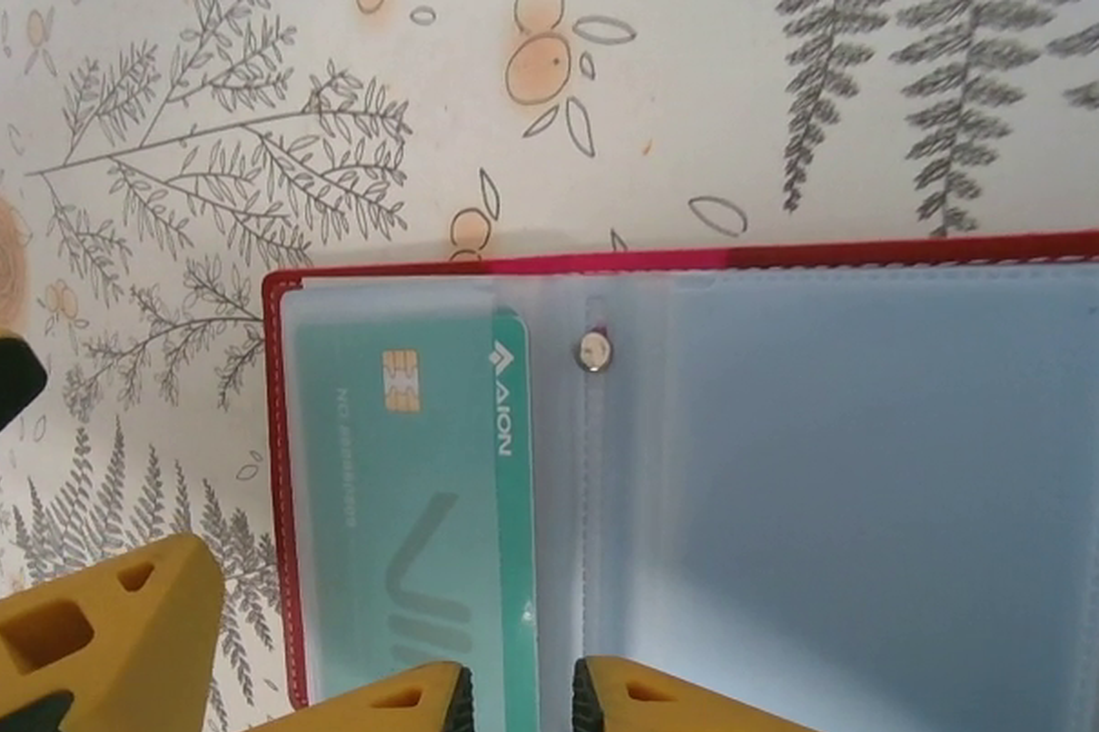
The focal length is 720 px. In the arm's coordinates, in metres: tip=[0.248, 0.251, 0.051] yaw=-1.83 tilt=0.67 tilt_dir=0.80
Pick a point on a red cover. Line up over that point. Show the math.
Red cover: at (1039, 246)
Going straight down, the gripper lands at: (644, 607)
Error right in the picture: about 0.051 m
Error up in the picture: about 0.058 m
Picture right, in the arm's axes = (cos(yaw), sin(yaw)) = (cos(-1.83), sin(-1.83)) = (-0.256, -0.967)
Picture up, in the arm's axes = (-sin(yaw), cos(yaw)) = (0.967, -0.256)
Move = error right * picture right + error up * picture up = 0.051 * (-0.256, -0.967) + 0.058 * (0.967, -0.256) = (0.043, -0.064) m
Target = tip + move = (0.248, 0.251) + (0.043, -0.064) = (0.291, 0.187) m
Length of the move = sqrt(0.043^2 + (-0.064)^2) = 0.077 m
Lined up to begin with (within 0.02 m)? 0.077 >= 0.02, so no
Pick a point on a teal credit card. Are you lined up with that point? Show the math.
Teal credit card: at (415, 404)
Going straight down, the gripper lands at: (644, 607)
Error right in the picture: about -0.039 m
Error up in the picture: about 0.034 m
Picture right, in the arm's axes = (cos(yaw), sin(yaw)) = (cos(-1.83), sin(-1.83)) = (-0.256, -0.967)
Picture up, in the arm's axes = (-sin(yaw), cos(yaw)) = (0.967, -0.256)
Move = error right * picture right + error up * picture up = -0.039 * (-0.256, -0.967) + 0.034 * (0.967, -0.256) = (0.043, 0.029) m
Target = tip + move = (0.248, 0.251) + (0.043, 0.029) = (0.291, 0.280) m
Length of the move = sqrt(0.043^2 + 0.029^2) = 0.052 m
Lined up (within 0.02 m)? 0.052 >= 0.02, so no
